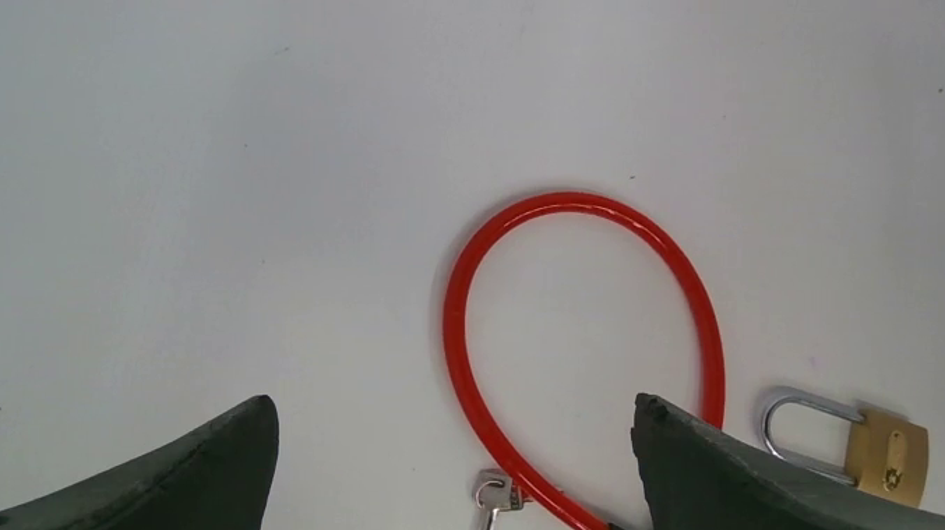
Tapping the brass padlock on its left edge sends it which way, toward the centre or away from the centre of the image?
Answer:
Away from the centre
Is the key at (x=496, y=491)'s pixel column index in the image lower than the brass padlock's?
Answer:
Yes
